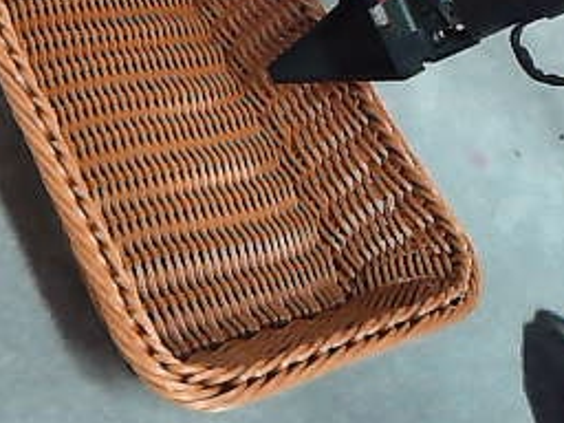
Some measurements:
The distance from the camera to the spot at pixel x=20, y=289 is 42.5 centimeters.
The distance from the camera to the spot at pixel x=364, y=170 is 51.1 centimeters.
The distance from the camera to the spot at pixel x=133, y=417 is 42.1 centimeters.
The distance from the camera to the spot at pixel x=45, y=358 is 41.4 centimeters.
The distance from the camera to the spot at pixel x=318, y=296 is 49.8 centimeters.
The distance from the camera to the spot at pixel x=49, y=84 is 48.6 centimeters.
